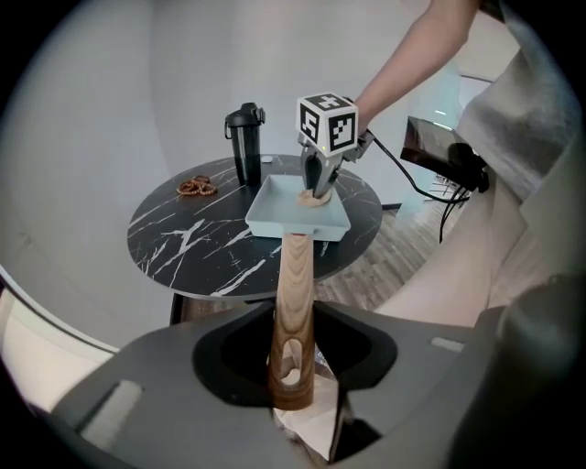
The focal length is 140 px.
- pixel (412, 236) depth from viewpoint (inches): 49.9
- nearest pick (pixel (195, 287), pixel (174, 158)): pixel (195, 287)
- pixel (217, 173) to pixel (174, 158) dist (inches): 26.4
